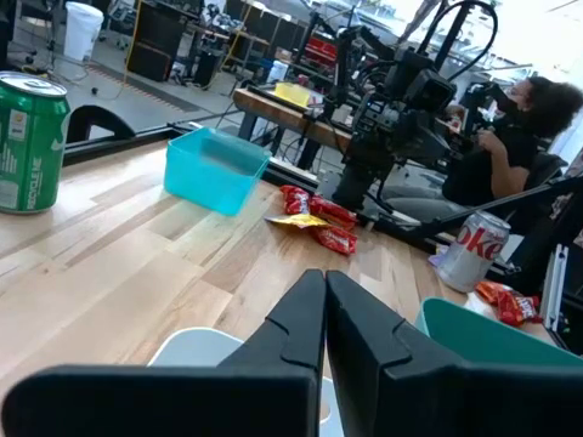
[request] In this image, how far are the gripper's fingertips from the teal bin located at (481, 339)? Tell me briefly.
[reply] The distance separating the teal bin located at (481, 339) from the fingertips is 336 millimetres.
